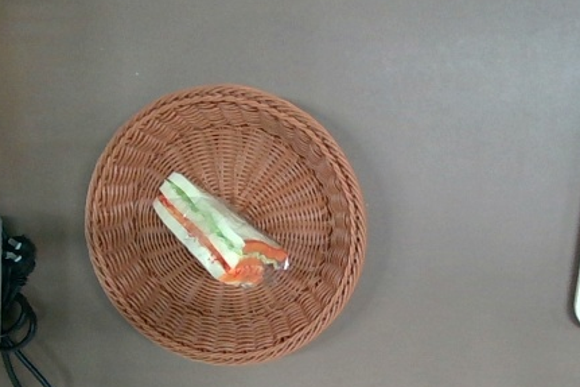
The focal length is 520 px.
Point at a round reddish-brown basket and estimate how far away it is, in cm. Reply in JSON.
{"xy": [312, 167], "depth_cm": 55.9}
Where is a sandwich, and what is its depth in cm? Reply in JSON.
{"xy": [220, 232], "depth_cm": 48.7}
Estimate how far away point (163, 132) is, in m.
0.54
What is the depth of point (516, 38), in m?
0.54
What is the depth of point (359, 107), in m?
0.56
